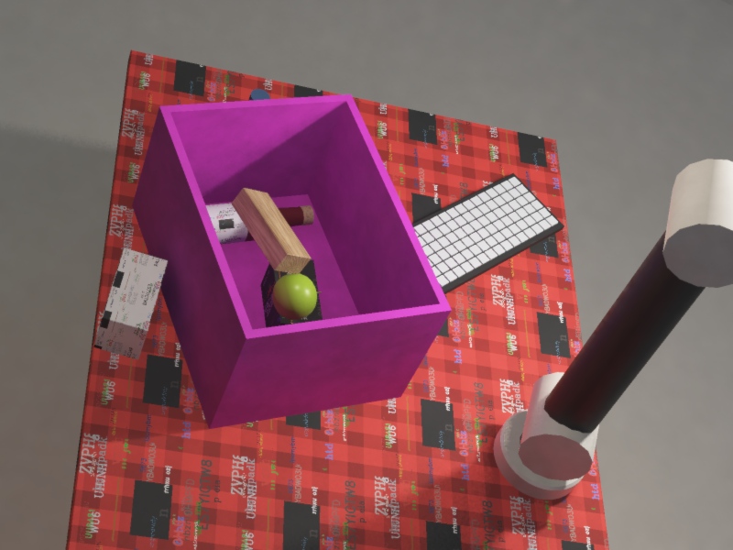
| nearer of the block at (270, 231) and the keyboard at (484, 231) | The block |
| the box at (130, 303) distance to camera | 2.0 metres |
